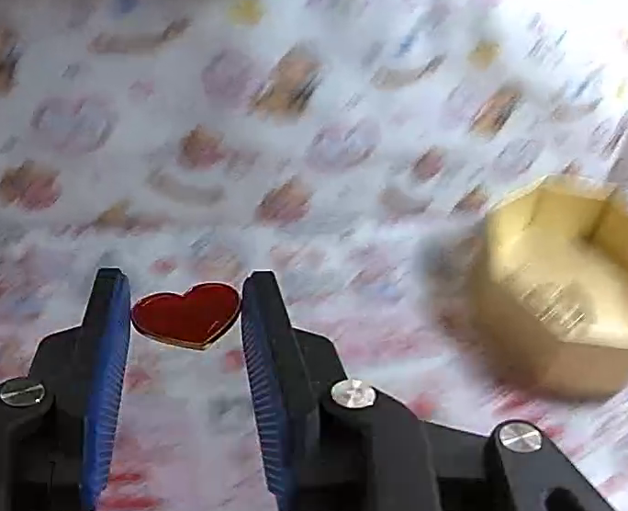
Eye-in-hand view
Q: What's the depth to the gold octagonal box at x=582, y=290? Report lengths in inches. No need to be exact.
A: 12 inches
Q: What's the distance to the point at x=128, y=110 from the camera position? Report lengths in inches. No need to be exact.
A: 9 inches
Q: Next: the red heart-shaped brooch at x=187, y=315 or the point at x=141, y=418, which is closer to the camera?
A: the red heart-shaped brooch at x=187, y=315
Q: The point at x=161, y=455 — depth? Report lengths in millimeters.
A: 198 millimeters
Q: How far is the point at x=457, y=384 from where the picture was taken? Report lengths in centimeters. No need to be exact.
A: 26 centimeters
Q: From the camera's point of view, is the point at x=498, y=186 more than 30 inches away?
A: no
